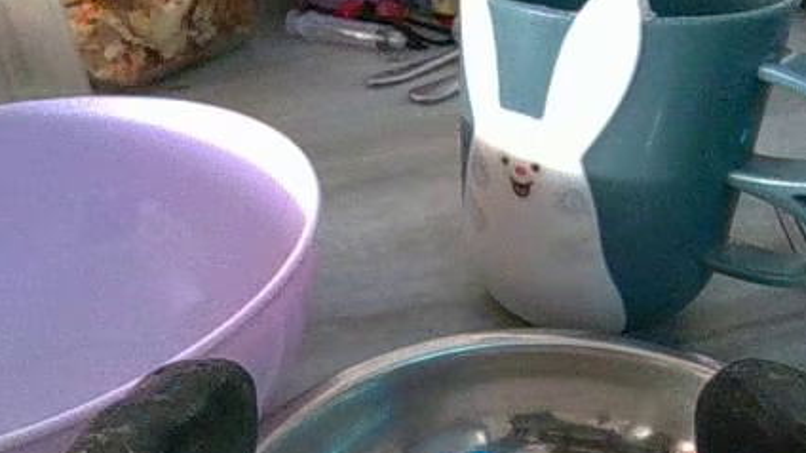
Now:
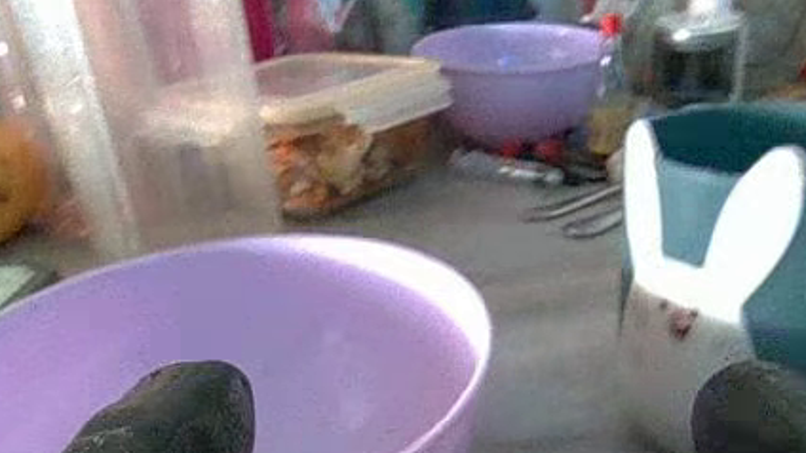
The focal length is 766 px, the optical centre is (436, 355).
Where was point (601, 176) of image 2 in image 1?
[447, 38]
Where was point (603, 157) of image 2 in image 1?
[449, 17]
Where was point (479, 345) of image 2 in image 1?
[307, 207]
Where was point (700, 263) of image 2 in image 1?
[540, 113]
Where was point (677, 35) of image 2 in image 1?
out of view
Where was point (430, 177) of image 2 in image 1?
[264, 42]
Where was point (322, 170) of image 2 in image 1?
[137, 31]
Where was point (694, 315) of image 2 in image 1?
[535, 168]
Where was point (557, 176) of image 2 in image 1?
[401, 38]
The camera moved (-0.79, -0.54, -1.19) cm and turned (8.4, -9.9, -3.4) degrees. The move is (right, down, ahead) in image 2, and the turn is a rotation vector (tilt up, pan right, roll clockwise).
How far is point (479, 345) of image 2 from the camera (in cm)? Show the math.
Same point in image 1: (307, 207)
Lens distortion: small
Corrected for the turn = (307, 207) rotated by (-8.4, 9.9, 3.4) degrees = (447, 319)
Disparity in x = 447 − 479 = -32 px
Pixels from centre = 447 − 436 = 11 px
Depth = (focal length × move right − pixels from centre × move ahead) ÷ disparity = (766 × (-0.79) − 11 × (-1.19)) ÷ (-32) = (-605.14 − (-13.09)) ÷ (-32) = -592.05 ÷ (-32) = 18.5 cm
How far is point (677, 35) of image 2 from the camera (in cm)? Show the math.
Same point in image 1: out of view, so can't triangulate
Depth by eye ≈ 53.6 cm
